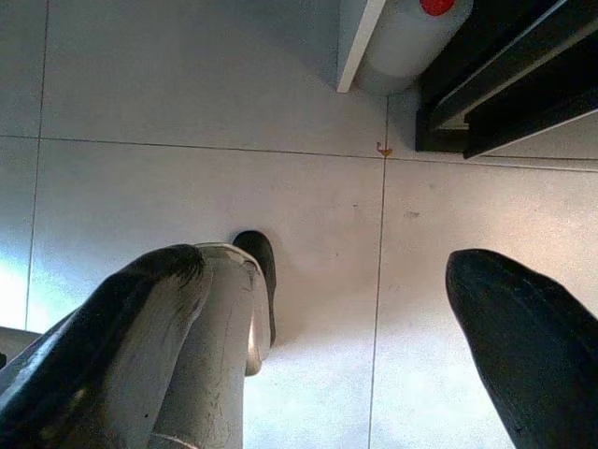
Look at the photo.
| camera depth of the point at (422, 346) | 65.1 cm |
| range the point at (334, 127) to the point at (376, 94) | 8.8 cm |
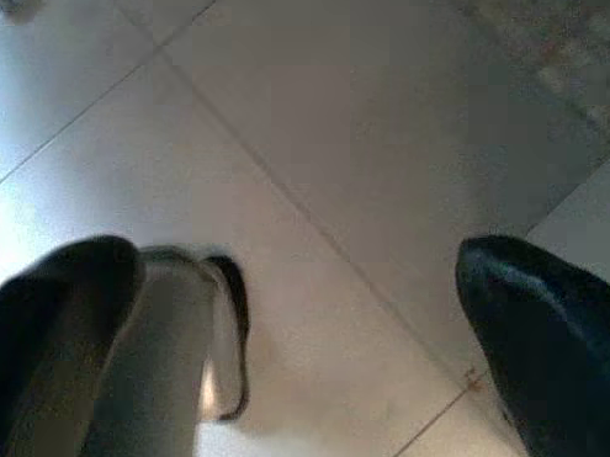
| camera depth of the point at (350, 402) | 64.2 cm |
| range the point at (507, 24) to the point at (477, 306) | 69.7 cm |
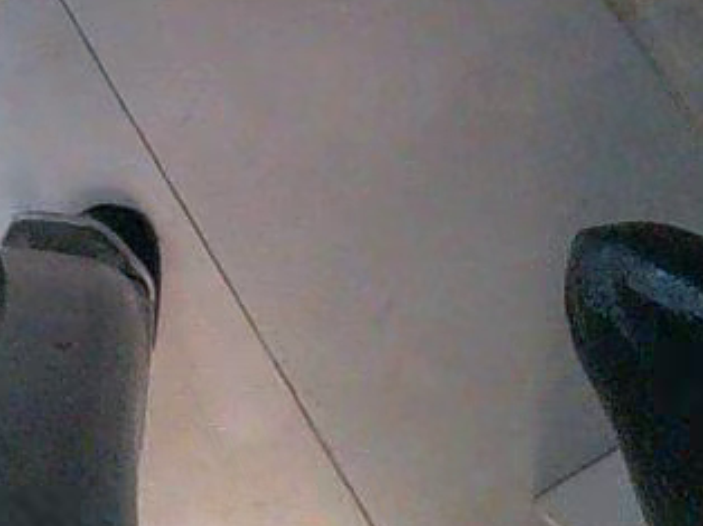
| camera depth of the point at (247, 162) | 63.1 cm |
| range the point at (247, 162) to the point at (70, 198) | 12.8 cm |
